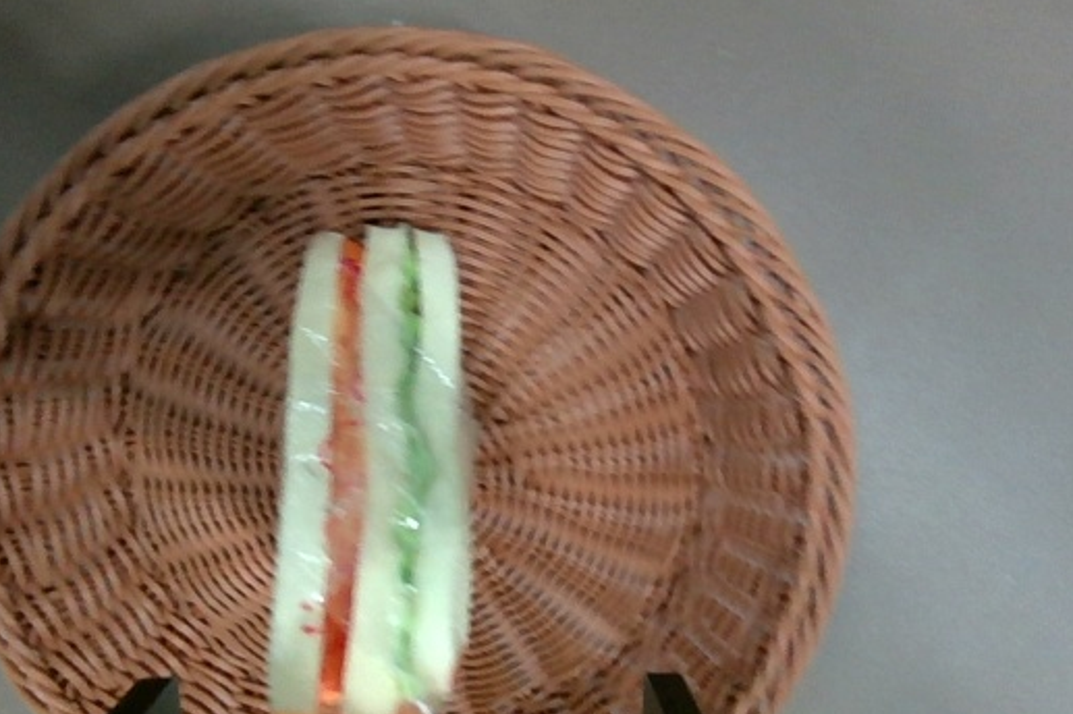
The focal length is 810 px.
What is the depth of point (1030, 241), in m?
0.30
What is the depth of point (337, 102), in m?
0.24
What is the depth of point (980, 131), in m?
0.30
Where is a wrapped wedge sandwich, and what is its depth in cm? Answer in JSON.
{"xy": [370, 472], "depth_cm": 23.2}
